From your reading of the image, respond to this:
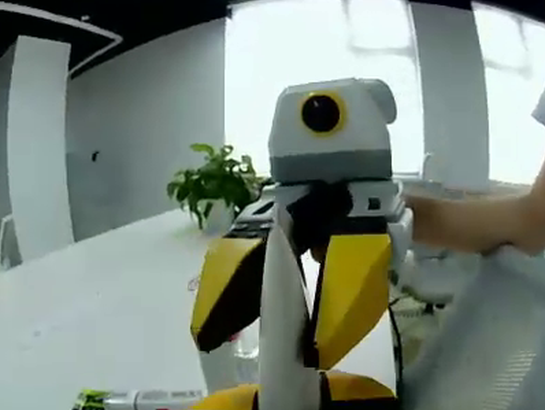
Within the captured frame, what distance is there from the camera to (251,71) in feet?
8.41

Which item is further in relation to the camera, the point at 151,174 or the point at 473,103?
the point at 151,174

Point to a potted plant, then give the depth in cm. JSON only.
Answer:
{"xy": [212, 180], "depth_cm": 107.6}

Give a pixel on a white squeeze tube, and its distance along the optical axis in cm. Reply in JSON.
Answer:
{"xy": [288, 309], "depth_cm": 7.3}

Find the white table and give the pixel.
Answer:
(14, 336)

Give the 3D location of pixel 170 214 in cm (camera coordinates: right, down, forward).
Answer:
(-59.3, 4.6, 161.9)

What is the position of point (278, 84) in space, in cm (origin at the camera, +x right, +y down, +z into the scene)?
(5.0, -111.8, 252.5)

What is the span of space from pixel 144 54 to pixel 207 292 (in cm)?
348.4

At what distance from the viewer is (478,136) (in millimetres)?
2048

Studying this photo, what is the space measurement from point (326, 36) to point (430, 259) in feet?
6.87

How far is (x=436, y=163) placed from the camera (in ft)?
7.20

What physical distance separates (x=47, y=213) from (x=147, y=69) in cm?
183.3

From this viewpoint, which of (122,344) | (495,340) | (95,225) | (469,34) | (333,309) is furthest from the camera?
(95,225)

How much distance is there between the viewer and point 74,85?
3.00 meters

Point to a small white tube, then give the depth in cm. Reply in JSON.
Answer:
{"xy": [160, 398], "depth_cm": 23.9}

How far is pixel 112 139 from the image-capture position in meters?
2.93

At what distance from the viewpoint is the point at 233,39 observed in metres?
2.55

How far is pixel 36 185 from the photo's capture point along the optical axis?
213.8cm

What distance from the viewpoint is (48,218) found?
2.29 meters

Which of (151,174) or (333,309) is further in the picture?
(151,174)

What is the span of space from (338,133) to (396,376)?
312 mm
